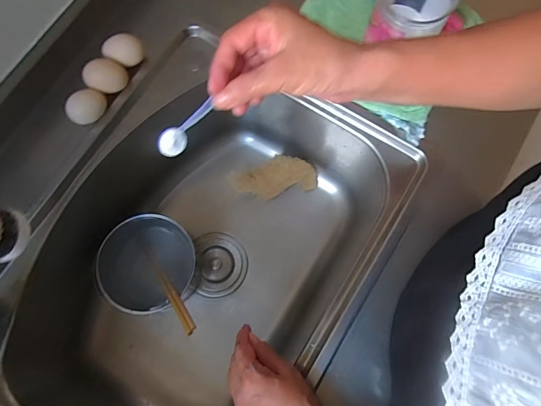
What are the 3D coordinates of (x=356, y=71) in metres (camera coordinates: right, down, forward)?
(0.066, -0.101, 0.288)

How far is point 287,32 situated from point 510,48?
0.559 feet

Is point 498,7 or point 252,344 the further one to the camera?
point 498,7

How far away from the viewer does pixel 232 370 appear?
0.428 m

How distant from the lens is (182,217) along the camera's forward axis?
68.3 centimetres

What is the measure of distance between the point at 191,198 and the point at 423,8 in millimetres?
465

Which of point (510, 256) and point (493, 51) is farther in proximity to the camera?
point (493, 51)

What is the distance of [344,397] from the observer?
18.90 inches

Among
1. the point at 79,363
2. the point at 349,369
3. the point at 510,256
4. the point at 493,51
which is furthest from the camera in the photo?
the point at 79,363

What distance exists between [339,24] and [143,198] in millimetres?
423

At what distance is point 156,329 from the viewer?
65.3 cm

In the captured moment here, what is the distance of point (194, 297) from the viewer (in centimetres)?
63.6

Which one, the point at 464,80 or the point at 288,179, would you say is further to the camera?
the point at 288,179

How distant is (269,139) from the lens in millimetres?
663

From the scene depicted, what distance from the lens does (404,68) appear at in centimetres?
29.2

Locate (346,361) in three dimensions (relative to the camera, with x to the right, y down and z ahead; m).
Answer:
(0.101, 0.210, 0.499)

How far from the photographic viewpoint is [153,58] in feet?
1.747

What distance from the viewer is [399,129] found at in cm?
48.9

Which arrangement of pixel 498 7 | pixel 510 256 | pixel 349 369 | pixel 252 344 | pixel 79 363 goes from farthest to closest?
pixel 498 7 > pixel 79 363 > pixel 349 369 > pixel 252 344 > pixel 510 256

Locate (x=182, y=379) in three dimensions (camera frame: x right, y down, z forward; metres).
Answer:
(-0.145, 0.291, 0.619)

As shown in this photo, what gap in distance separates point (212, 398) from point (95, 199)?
1.237ft

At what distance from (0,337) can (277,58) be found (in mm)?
447

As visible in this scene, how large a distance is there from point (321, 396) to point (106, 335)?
358 mm
